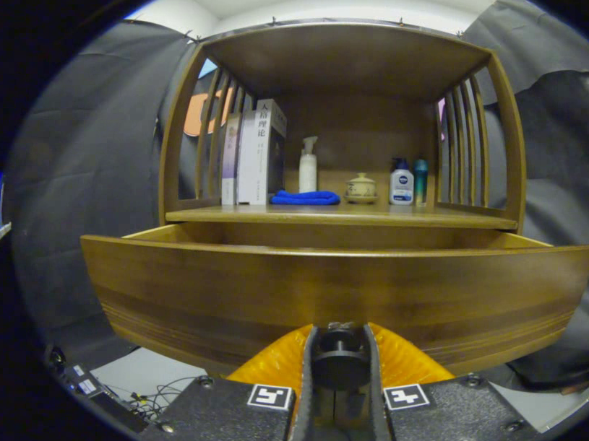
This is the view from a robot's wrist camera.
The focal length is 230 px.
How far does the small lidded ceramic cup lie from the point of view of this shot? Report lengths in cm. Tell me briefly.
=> About 52.3cm from the camera.
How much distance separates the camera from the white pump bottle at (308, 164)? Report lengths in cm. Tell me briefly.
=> 57.6cm.
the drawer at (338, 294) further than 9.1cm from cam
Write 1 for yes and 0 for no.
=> 1
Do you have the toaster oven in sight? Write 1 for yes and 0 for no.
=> 0
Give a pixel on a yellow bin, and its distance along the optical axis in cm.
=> I don't see any yellow bin in this image.
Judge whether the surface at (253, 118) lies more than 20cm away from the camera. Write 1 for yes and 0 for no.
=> 1
